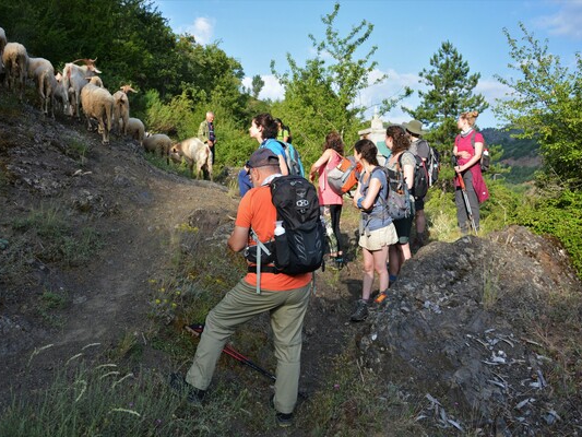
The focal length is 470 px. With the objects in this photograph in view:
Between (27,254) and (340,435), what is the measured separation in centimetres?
365

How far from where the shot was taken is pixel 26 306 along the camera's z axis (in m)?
4.29

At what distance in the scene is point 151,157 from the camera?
1195 cm

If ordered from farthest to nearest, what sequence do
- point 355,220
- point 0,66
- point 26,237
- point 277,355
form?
point 355,220
point 0,66
point 26,237
point 277,355

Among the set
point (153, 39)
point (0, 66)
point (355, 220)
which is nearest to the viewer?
point (0, 66)

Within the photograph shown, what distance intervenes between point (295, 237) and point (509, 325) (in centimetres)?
269

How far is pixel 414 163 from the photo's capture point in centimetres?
630

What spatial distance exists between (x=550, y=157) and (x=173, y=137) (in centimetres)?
1441

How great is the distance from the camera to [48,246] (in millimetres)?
5215

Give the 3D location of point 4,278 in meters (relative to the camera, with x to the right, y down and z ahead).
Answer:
(-2.75, 0.57, 4.46)

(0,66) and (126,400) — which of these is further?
(0,66)

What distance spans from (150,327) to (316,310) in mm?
2444

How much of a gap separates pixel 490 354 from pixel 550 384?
0.52 meters

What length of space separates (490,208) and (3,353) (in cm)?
1558

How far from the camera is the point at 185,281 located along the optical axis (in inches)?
206

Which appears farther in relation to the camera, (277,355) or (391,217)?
(391,217)

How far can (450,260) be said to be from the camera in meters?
6.10

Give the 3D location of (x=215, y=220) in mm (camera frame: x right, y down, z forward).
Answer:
(-1180, 26, 7324)

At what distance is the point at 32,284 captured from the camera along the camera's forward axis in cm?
458

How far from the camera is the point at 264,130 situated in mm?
5683

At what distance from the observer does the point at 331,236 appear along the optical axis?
282 inches

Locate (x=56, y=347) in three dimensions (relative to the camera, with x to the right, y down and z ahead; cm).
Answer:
(-201, 111, 398)

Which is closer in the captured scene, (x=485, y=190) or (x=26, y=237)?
(x=26, y=237)
